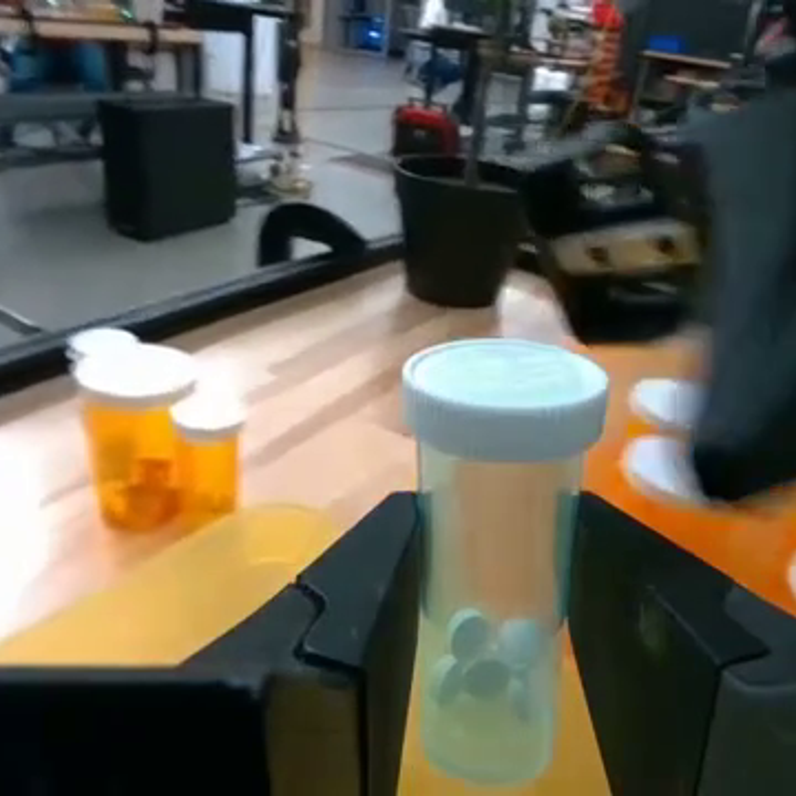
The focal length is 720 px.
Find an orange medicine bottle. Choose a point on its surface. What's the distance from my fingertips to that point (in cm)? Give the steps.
Where the fingertips would meet: at (500, 528), depth ≈ 11.0 cm
Orange medicine bottle: at (211, 416), depth ≈ 27.2 cm
Forward = object depth - fingertip depth = 27.2 - 11.0 = 16.2 cm
Right of the fingertips ≈ -9.5 cm
Down from the fingertips ≈ -1.4 cm
Total distance = √(forward² + right² + down²) = √(16.2² + (-9.5)² + (-1.4)²) = 18.8 cm
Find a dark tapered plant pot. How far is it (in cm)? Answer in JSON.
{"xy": [465, 228], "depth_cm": 54.4}
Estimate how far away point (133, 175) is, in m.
3.068
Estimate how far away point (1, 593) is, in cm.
26.2
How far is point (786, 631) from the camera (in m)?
0.065
